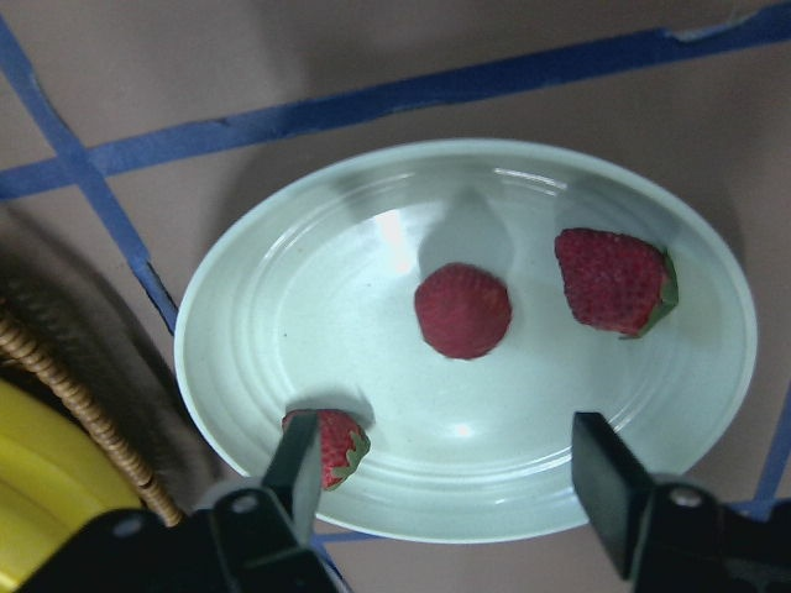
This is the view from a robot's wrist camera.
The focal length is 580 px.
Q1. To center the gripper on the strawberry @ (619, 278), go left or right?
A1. Right

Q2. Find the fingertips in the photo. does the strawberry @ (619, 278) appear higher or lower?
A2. Higher

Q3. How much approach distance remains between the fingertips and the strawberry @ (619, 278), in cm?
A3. 1.8 centimeters

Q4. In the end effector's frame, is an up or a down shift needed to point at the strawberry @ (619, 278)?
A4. Up

